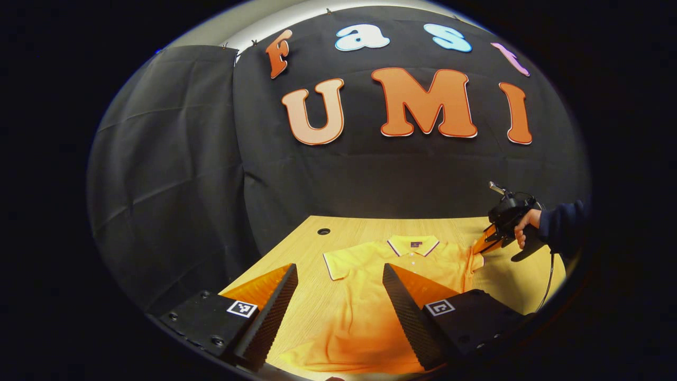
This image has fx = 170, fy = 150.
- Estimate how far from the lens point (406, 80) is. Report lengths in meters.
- 0.437 meters
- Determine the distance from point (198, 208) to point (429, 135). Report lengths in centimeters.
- 97.6 centimeters
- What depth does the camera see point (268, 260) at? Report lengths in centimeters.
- 52.7 centimeters
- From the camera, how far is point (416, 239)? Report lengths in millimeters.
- 532 millimeters
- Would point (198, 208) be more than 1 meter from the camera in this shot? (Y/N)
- N
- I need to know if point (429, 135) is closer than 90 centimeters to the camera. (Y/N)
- Y
